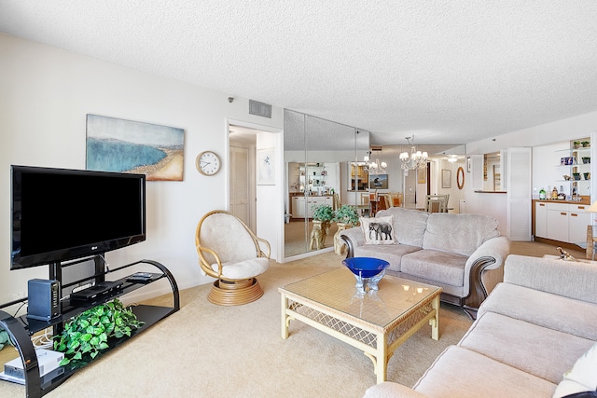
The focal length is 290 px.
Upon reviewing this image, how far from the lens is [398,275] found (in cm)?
312

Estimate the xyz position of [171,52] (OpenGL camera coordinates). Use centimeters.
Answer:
(-116, 133, -260)

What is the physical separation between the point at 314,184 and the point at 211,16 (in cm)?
342

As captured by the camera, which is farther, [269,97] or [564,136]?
[564,136]

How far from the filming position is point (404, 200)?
926cm

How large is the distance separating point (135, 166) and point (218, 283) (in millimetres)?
1507

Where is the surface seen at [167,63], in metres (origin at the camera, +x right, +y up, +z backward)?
(-1.30, 1.34, -2.82)

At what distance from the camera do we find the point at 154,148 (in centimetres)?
307

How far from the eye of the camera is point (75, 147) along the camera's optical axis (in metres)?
2.60

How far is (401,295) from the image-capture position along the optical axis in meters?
2.10

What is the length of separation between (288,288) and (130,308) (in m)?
1.55

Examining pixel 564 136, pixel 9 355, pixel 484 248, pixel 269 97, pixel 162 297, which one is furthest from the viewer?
pixel 564 136

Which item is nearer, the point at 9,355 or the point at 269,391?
the point at 269,391

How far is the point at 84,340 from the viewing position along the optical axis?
1991 mm

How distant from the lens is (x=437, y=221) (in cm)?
348

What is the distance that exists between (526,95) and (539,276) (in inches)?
120

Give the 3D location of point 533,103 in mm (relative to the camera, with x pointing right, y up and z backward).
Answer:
(3500, 1420, -4254)

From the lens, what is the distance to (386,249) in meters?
3.40

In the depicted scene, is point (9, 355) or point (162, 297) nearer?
point (9, 355)

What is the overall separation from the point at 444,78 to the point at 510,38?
898 millimetres

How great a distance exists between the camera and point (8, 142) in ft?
7.46

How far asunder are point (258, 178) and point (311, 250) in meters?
1.56

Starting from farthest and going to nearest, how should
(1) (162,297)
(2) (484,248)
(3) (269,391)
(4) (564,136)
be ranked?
(4) (564,136) > (1) (162,297) > (2) (484,248) > (3) (269,391)
